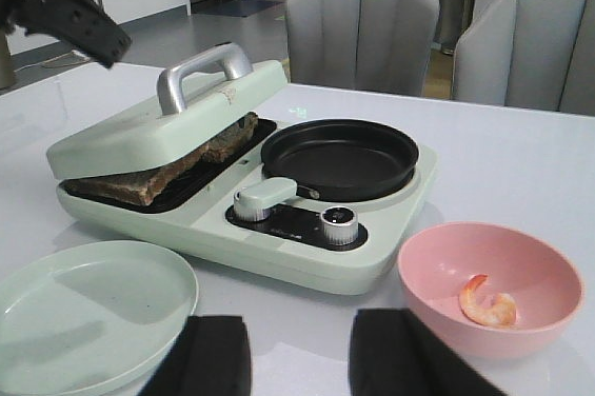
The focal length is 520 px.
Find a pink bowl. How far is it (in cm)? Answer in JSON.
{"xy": [439, 258], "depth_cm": 45.1}
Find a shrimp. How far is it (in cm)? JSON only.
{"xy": [499, 315], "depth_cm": 41.7}
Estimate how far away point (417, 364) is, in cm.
9.0
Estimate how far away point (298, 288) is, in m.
0.47
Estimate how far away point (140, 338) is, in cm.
41.9
